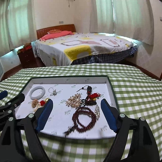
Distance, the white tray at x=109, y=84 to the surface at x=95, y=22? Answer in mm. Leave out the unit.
1967
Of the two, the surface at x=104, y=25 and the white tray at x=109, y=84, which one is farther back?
surface at x=104, y=25
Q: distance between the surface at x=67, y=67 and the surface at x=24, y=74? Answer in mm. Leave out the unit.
290
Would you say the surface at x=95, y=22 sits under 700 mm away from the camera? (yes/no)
no
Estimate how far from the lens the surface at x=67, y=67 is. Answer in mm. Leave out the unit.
444
